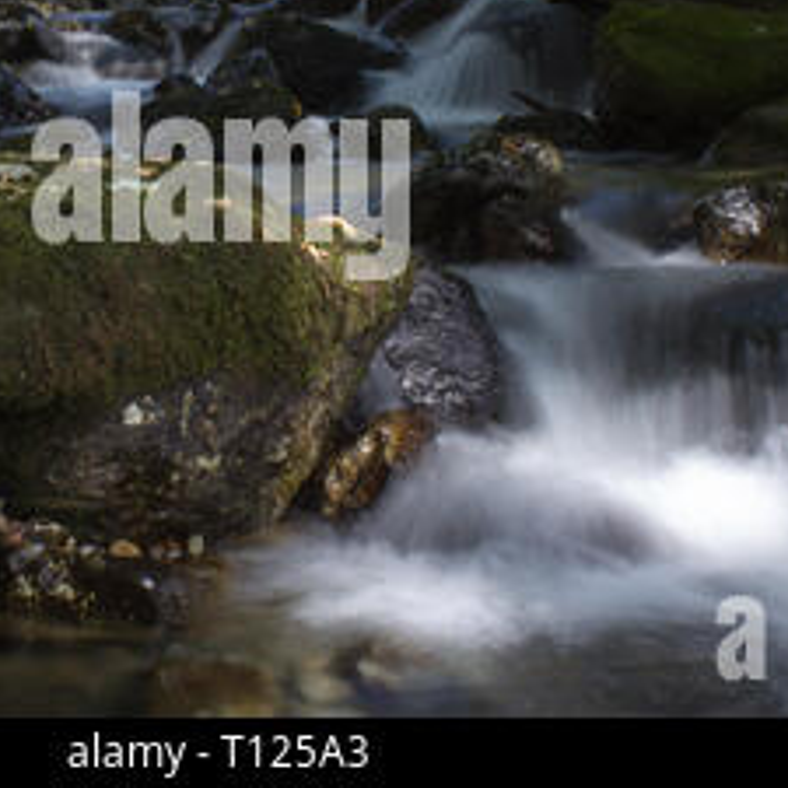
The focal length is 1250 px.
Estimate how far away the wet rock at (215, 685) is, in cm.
350.0
